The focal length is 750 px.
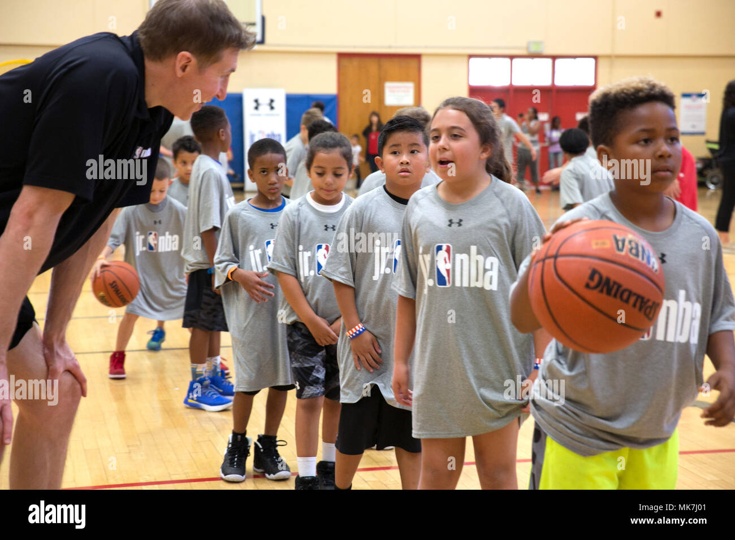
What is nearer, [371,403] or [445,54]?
[371,403]

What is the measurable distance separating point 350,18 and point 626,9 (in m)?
6.85

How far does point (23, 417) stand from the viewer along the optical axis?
2.11m

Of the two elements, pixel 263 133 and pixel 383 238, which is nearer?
pixel 383 238

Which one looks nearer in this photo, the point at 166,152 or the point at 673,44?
the point at 166,152

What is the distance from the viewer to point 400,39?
17.8m

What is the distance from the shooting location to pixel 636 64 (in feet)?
61.6

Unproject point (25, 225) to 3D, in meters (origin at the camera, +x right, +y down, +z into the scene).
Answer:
(-0.75, -0.10, 1.63)

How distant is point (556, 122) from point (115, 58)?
17453 mm

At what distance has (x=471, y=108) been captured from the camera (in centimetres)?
244

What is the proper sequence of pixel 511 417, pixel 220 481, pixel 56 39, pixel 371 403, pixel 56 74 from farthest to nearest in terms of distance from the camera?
pixel 56 39
pixel 220 481
pixel 371 403
pixel 511 417
pixel 56 74

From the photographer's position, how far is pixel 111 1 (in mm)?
16125

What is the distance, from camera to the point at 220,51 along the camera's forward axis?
186cm

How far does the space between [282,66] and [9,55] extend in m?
5.93

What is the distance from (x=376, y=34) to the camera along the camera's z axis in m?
17.7

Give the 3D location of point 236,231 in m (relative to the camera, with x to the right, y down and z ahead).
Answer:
(-0.66, -0.19, 3.77)

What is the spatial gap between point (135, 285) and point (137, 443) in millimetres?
1132

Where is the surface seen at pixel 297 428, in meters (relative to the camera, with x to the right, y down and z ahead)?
(-0.31, 0.69, 3.26)

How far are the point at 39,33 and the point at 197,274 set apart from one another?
14.0 m

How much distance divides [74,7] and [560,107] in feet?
38.5

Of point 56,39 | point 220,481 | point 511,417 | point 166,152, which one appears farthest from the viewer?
point 56,39

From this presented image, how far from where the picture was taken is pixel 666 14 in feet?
60.6

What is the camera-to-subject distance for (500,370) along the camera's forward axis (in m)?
2.31
